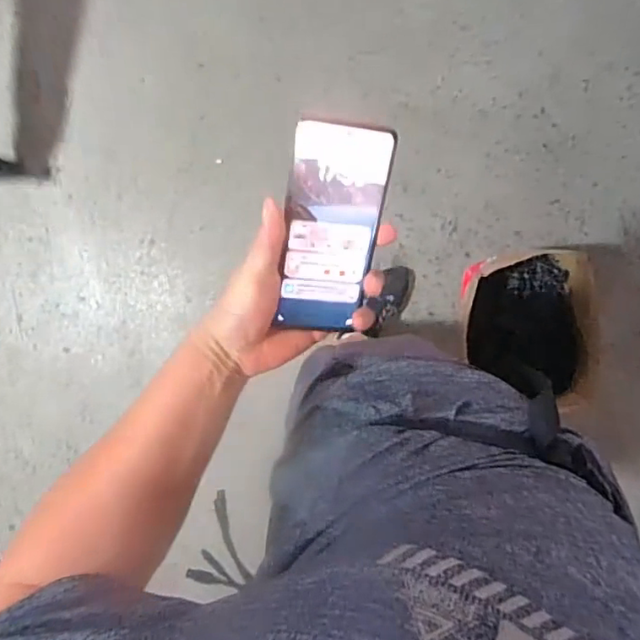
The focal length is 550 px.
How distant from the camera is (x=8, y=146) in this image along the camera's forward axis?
1422 mm

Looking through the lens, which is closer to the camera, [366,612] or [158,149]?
[366,612]

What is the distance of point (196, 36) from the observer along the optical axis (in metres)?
1.377

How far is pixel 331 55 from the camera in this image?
135.9cm

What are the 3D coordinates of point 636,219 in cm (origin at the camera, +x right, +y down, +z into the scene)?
(79.6, -25.4, 138.6)

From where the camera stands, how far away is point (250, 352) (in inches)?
17.50

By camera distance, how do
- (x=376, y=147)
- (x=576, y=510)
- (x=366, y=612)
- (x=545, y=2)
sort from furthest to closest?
(x=545, y=2) > (x=376, y=147) > (x=576, y=510) > (x=366, y=612)

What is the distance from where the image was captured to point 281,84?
4.481 ft

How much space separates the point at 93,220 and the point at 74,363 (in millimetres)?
390

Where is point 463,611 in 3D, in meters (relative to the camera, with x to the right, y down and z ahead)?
(0.058, 0.117, 0.221)

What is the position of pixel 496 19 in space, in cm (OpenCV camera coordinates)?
(43.0, -72.9, 133.8)

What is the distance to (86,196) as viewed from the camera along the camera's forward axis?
4.686 ft

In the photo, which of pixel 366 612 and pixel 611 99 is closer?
pixel 366 612

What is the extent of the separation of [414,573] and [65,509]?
266 mm

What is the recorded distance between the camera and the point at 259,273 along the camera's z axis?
0.412m

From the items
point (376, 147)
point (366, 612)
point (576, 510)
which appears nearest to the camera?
point (366, 612)

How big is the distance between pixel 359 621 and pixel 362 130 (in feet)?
1.033

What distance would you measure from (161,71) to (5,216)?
558mm

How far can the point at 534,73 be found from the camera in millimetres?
1361

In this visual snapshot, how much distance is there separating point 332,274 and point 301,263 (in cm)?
2.8

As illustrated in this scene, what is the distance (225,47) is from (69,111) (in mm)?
432

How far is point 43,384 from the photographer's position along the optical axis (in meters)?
1.505
